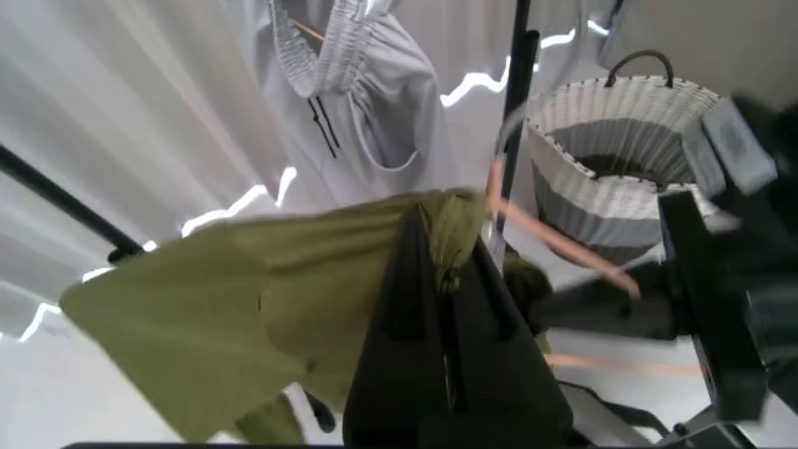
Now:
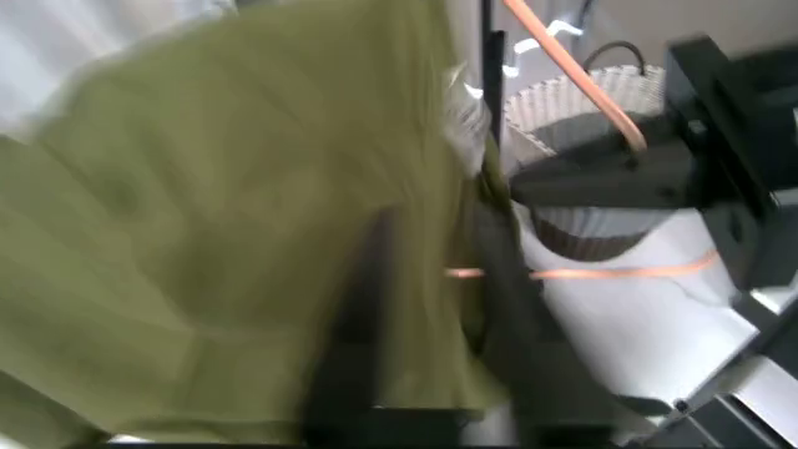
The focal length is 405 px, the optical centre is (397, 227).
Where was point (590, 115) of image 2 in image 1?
[609, 123]
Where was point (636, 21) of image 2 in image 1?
[667, 29]
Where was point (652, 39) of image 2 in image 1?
[681, 49]
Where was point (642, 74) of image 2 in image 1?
[669, 86]
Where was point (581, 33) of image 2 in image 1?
[608, 34]
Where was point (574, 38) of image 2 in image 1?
[601, 39]
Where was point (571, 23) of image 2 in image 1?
[600, 23]
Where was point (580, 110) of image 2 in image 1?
[600, 116]
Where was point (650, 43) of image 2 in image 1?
[678, 52]
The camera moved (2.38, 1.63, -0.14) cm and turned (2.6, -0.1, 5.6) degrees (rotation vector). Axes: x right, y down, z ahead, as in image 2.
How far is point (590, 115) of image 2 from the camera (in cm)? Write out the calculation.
In image 1: (609, 123)
Lens distortion: small
Corrected for the turn = (609, 123) rotated by (-2.6, 0.1, -5.6) degrees = (597, 122)
Disparity in x = 597 - 590 = 7 px, too small to triangulate
Depth ~ 111.1 cm
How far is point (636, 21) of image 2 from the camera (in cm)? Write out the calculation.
In image 1: (667, 29)
Lens distortion: small
Corrected for the turn = (667, 29) rotated by (-2.6, 0.1, -5.6) degrees = (643, 26)
Disparity in x = 643 - 636 = 7 px, too small to triangulate
Depth ~ 144.8 cm
